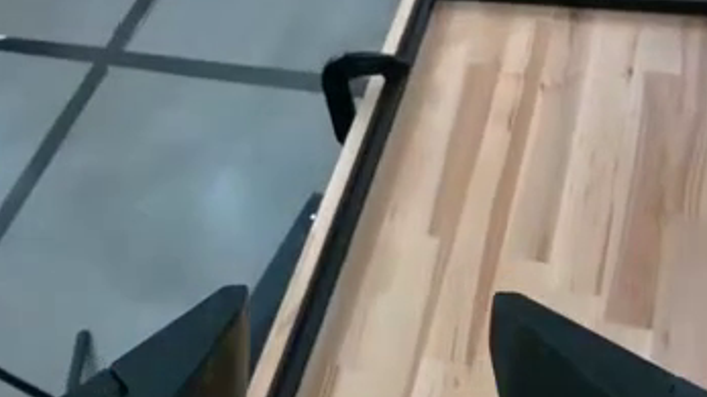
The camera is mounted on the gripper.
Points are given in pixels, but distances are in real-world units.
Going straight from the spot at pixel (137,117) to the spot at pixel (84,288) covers 0.6 meters.
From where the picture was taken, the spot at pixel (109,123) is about 2.0 meters away.
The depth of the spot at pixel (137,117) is 2.0 meters.
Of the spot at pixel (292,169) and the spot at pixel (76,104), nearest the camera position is the spot at pixel (292,169).
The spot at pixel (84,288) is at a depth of 1.7 meters.
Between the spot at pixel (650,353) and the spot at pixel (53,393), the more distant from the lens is the spot at pixel (53,393).
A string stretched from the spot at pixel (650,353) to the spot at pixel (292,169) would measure 1.3 meters.
